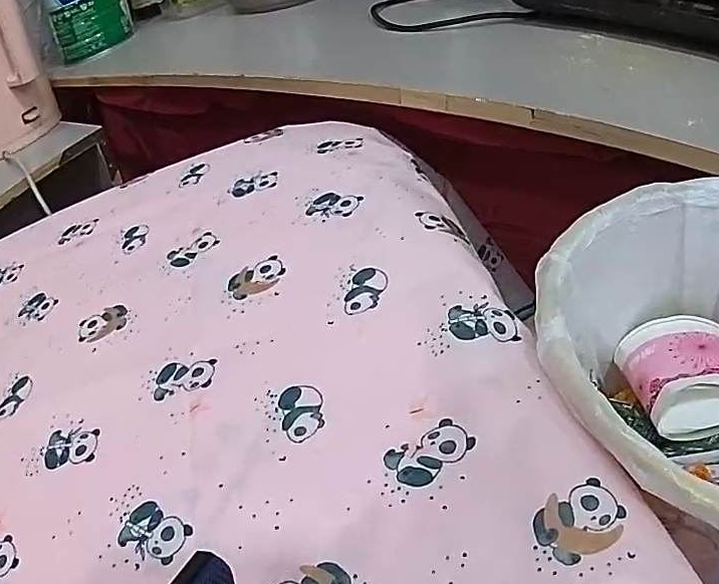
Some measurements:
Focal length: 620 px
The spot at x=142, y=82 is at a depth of 71 cm.
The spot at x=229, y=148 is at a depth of 51 cm.
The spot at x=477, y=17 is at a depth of 60 cm.
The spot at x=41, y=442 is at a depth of 30 cm.
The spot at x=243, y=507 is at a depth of 24 cm.
